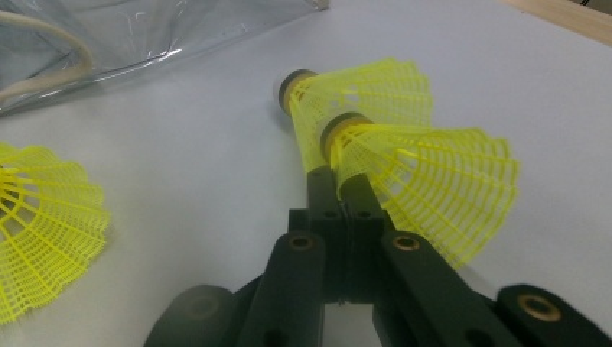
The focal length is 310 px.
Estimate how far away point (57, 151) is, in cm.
16.9
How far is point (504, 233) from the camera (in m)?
0.125
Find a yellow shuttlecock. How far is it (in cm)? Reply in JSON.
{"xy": [54, 216], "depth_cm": 13.4}
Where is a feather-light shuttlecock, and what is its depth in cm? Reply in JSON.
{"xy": [440, 172], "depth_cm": 12.6}
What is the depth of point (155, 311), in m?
0.118
